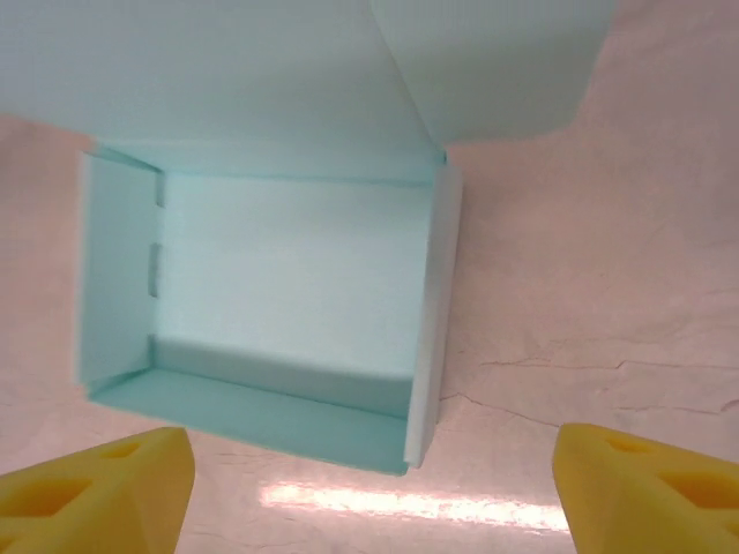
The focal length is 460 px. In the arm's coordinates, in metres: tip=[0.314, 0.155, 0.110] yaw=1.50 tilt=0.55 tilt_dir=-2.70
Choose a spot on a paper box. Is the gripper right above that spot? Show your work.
Paper box: pixel (289, 289)
Where the gripper would land: (422, 386)
Gap right in the picture ≈ -0.067 m
Gap up in the picture ≈ 0.032 m
Picture right, in the arm's axes = (cos(yaw), sin(yaw)) = (cos(1.50), sin(1.50)) = (0.071, 0.997)
Picture up, in the arm's axes = (-sin(yaw), cos(yaw)) = (-0.997, 0.071)
Move = gap right × picture right + gap up × picture up = -0.067 × (0.071, 0.997) + 0.032 × (-0.997, 0.071) = (-0.037, -0.065) m
Target = tip + move = (0.314, 0.155) + (-0.037, -0.065) = (0.277, 0.090) m
Distance to move = √((-0.037)² + (-0.065)²) = 0.075 m
Lined up (within 0.02 m)? 0.075 ≥ 0.02, so no
